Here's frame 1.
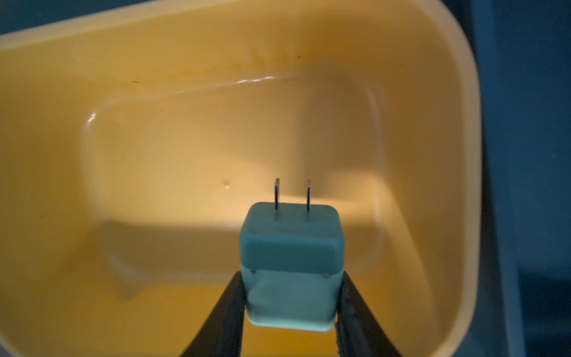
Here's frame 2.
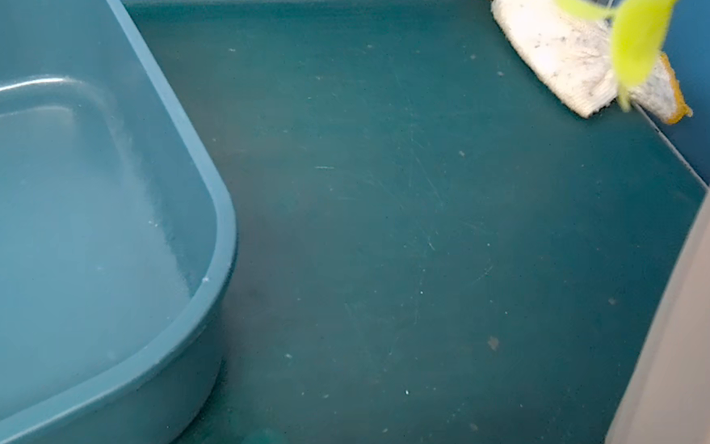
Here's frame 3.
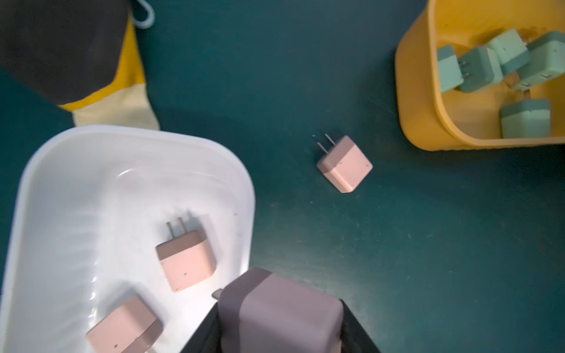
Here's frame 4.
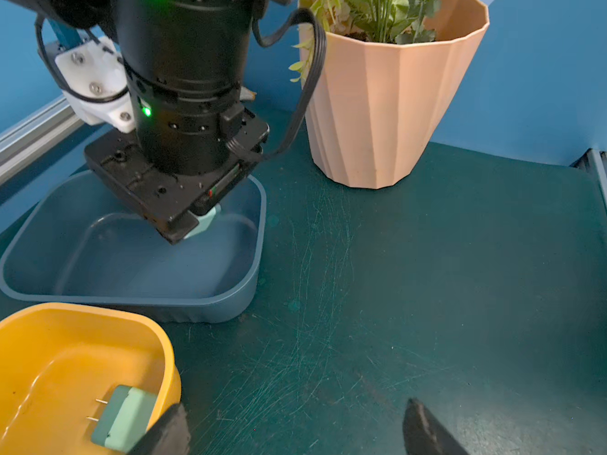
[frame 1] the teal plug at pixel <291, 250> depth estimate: 7.6 cm
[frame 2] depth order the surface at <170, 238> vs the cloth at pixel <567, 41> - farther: The cloth at pixel <567, 41>
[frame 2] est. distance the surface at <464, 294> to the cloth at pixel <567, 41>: 20.0 cm
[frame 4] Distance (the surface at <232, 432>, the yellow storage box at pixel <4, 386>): 18.2 cm
